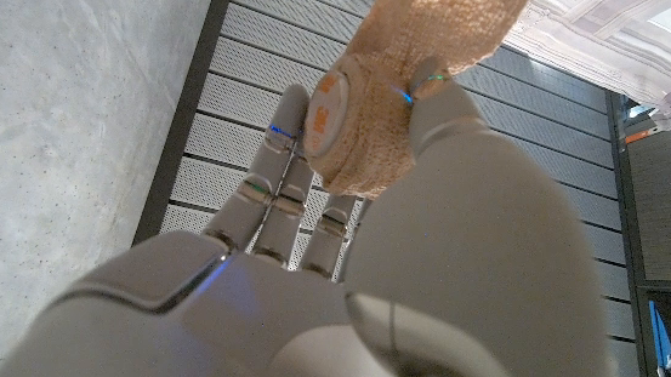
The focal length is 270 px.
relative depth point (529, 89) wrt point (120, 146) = 3.3 ft
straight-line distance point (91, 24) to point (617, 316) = 8.6 ft
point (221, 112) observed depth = 4.1 ft
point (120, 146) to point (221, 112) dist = 1.6 ft
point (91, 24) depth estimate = 2.1 ft
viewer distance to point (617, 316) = 5.2 ft
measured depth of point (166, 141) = 3.8 ft
